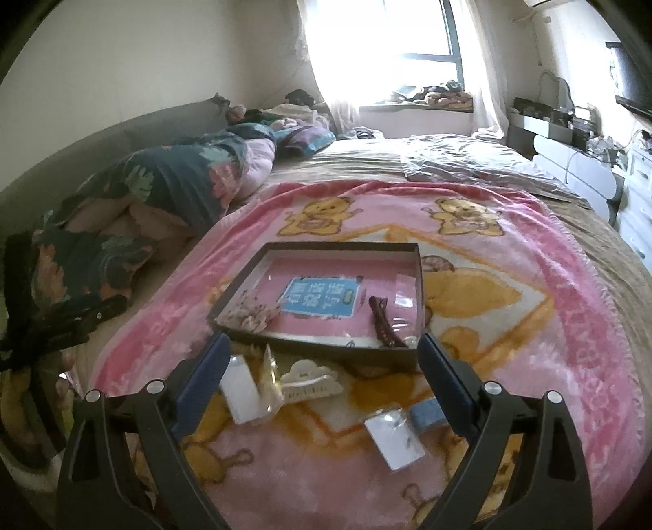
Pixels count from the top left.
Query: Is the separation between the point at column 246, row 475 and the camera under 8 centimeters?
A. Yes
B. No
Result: B
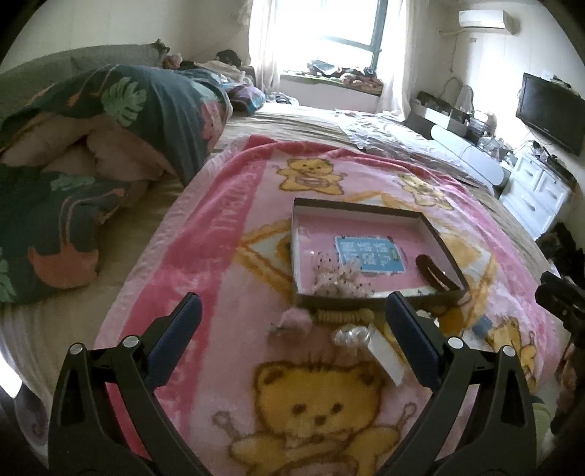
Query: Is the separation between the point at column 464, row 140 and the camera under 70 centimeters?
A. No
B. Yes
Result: A
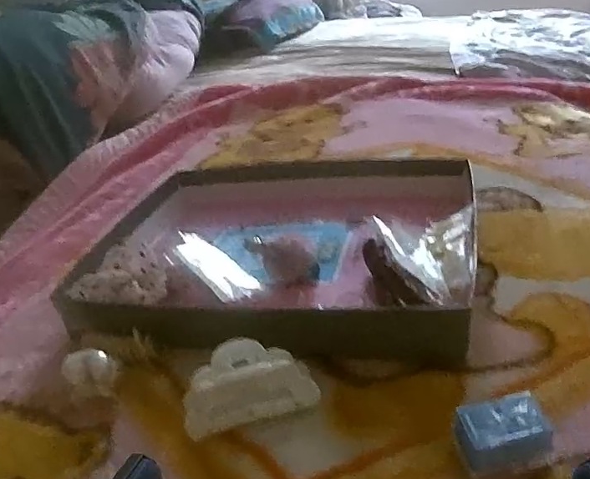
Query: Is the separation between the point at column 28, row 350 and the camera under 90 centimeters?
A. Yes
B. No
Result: A
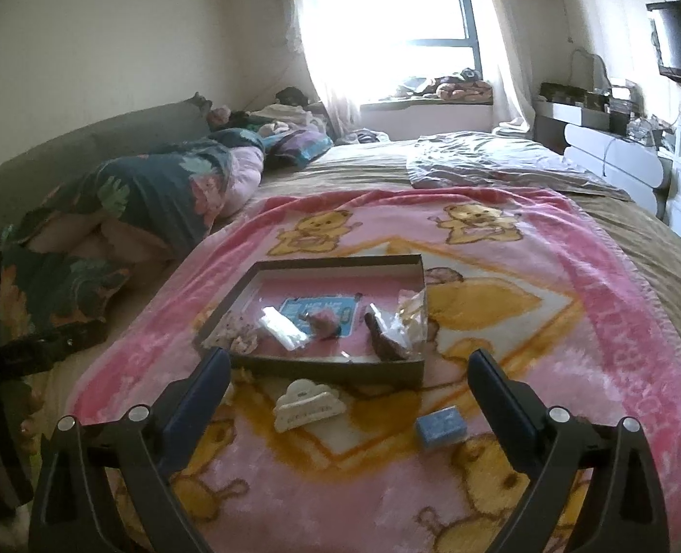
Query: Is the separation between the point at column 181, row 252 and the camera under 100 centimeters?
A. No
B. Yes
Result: B
